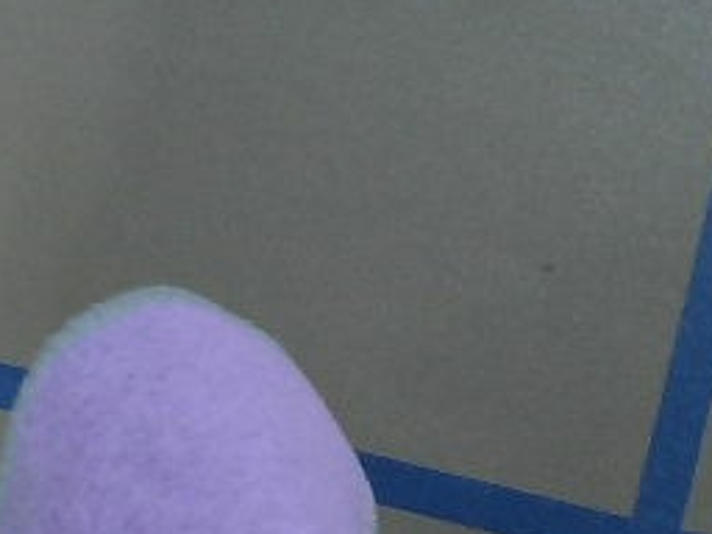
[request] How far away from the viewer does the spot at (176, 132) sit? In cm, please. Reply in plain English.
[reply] Roughly 28.1 centimeters from the viewpoint.
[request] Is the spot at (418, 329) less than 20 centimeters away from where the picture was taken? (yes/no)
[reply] no
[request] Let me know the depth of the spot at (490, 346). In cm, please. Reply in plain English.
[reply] Somewhere near 27.2 centimeters.
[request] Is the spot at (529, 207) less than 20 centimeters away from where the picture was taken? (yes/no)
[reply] no
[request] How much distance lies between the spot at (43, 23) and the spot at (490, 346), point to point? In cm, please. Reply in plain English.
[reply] Straight line: 12.1 centimeters.
